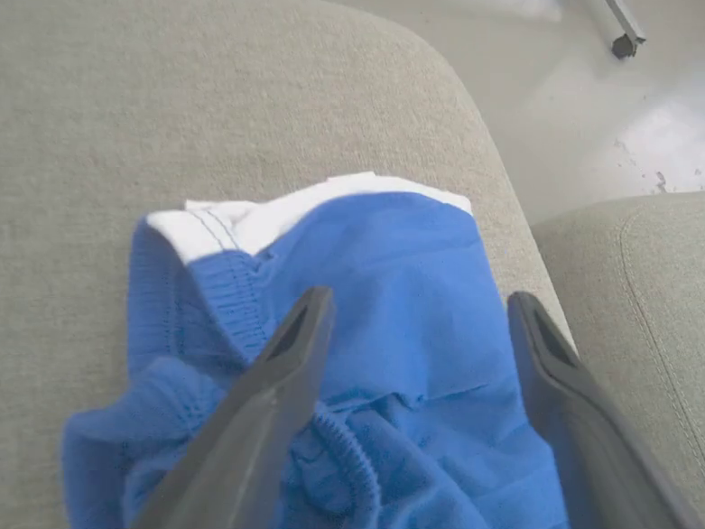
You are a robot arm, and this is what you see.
### What depth would a depth sensor at the camera report for point (633,402)? Answer in centimetres. Digits only.
30.1

### Give the depth of point (604,306) relative to the camera. Answer in centimetres. Digits only.
33.3

### Could you tell me how far apart point (604,306) and point (260,261) really are? Answer in centimetres. Digits only.
29.3

### Checking: how far is point (542,4) from my camera right now? Answer in centimetres. Digits only.
109.0

### What's the distance to point (693,2) from the camera position? Answer in centimetres. Digits only.
142.9

### Which of the two, point (686,388) or point (260,261), is further from the camera?
point (686,388)

